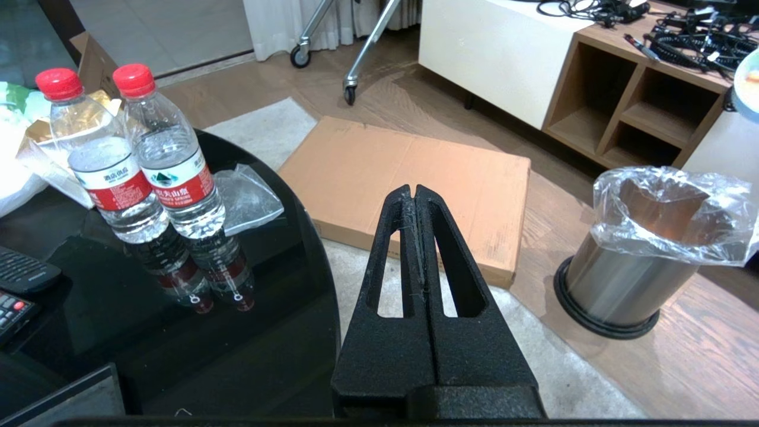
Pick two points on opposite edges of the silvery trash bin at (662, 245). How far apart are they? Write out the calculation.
Actual size ≈ 37.3 cm
Edge pixels: (622, 339), (693, 174)
Apparent size = sqrt((693 - 622)^2 + (339 - 174)^2) = 180 px
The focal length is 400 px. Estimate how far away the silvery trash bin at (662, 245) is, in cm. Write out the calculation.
Distance = focal length * actual size / apparent size = 400 * 37.3 / 180 = 82.9 cm
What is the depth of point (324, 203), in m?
1.069
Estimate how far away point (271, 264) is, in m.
0.460
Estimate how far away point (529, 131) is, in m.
1.480
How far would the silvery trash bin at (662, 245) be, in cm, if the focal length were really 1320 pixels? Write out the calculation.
Distance = focal length * actual size / apparent size = 1320 * 37.3 / 180 = 273.5 cm
